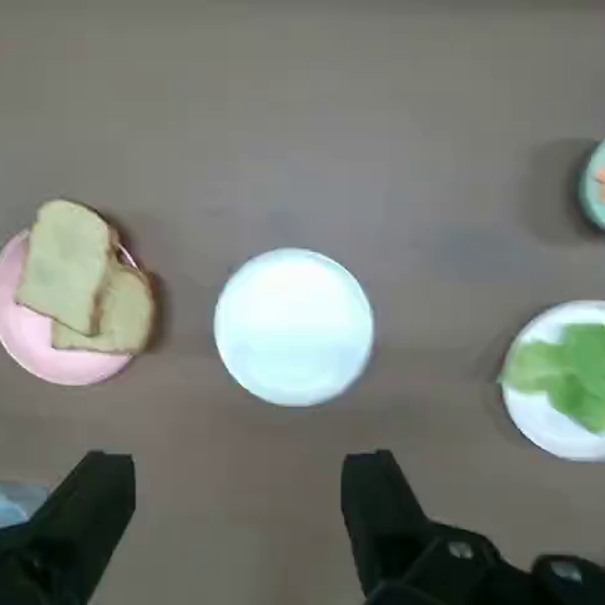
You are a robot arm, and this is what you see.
Input: Am I right that the separate white plate near [295, 327] is wider than 11 centimetres?
Output: yes
Input: Distance, the bread near [71, 242] to the pink plate near [23, 330]? Report lengths in centimetres. Leave out the unit.
Output: 14.4
